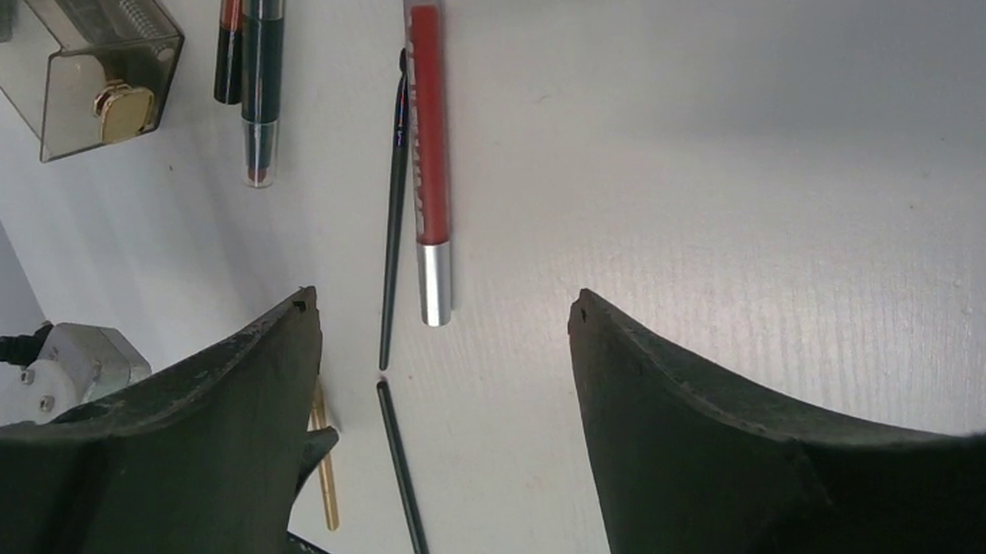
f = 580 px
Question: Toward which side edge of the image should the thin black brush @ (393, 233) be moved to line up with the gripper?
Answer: Right.

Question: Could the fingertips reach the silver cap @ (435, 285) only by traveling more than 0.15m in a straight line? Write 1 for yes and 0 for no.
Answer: 0

